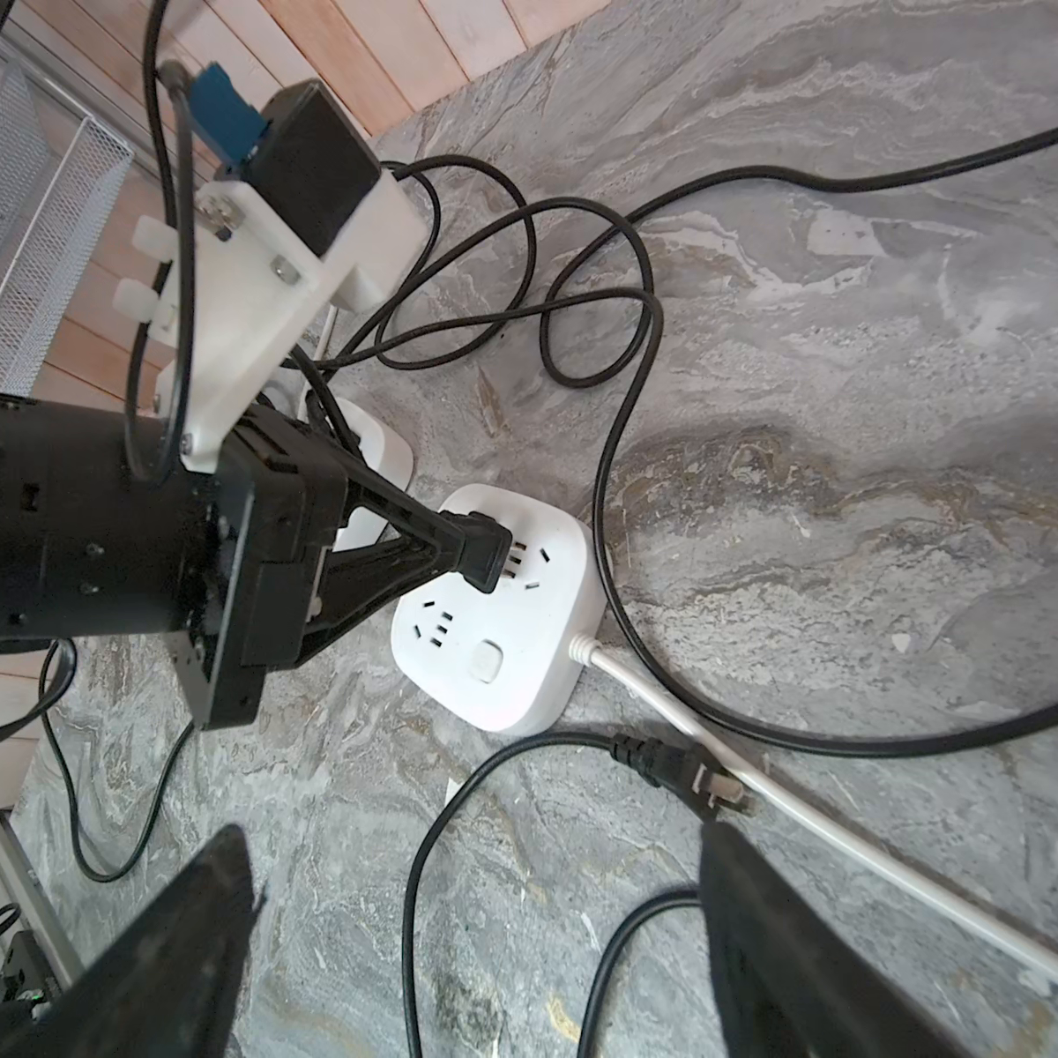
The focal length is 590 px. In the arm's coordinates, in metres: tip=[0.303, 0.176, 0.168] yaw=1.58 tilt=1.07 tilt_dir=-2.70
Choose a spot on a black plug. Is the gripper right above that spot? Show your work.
Black plug: pixel (681, 769)
Where the gripper would land: (759, 847)
Gap right in the picture ≈ -0.016 m
Gap up in the picture ≈ 0.023 m
Picture right, in the arm's axes = (cos(yaw), sin(yaw)) = (cos(1.58), sin(1.58)) = (-0.009, 1.000)
Picture up, in the arm's axes = (-sin(yaw), cos(yaw)) = (-1.000, -0.009)
Move = gap right * picture right + gap up * picture up = -0.016 * (-0.009, 1.000) + 0.023 * (-1.000, -0.009) = (-0.023, -0.016) m
Target = tip + move = (0.303, 0.176) + (-0.023, -0.016) = (0.280, 0.160) m
Length of the move = sqrt((-0.023)^2 + (-0.016)^2) = 0.028 m
Lined up (within 0.02 m)? 0.028 >= 0.02, so no
